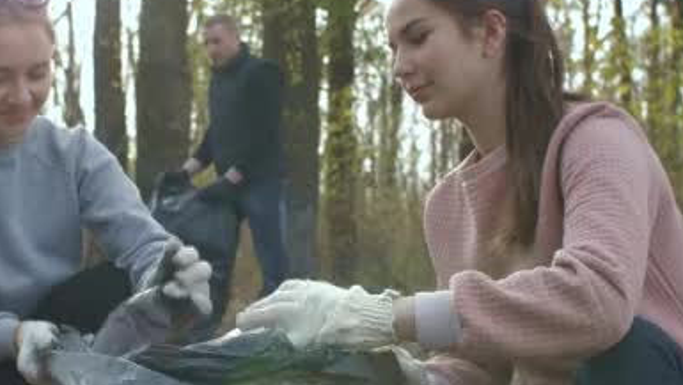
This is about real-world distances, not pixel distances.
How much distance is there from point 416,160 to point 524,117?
1386 cm

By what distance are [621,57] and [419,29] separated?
25.7 ft

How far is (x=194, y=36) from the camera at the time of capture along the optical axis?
19.6m

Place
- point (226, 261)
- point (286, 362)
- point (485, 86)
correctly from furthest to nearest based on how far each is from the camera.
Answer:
point (226, 261)
point (485, 86)
point (286, 362)

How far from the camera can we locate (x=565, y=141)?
8.10 ft

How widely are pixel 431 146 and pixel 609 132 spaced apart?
2038cm

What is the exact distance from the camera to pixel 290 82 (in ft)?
40.7

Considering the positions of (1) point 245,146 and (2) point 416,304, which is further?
(1) point 245,146

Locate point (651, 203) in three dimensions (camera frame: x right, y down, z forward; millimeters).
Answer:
(512, 18, 2440)

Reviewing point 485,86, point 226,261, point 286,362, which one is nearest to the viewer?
point 286,362

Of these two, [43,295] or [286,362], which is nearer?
[286,362]

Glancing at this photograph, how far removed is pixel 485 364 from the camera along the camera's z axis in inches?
108

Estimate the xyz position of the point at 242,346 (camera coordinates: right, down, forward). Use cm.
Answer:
(-15, 23, 221)

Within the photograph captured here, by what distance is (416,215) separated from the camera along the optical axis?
12.0 meters

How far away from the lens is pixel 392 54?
2.67m

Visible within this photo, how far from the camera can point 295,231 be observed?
11.7m

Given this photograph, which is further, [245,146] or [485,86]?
[245,146]

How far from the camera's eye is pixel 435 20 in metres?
2.57

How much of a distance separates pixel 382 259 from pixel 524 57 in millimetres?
8526

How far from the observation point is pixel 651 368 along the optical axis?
224cm

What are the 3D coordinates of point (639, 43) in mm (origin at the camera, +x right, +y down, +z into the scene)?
(2352, -1176, 11699)

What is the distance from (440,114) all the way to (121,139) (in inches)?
279

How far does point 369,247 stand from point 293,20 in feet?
6.76
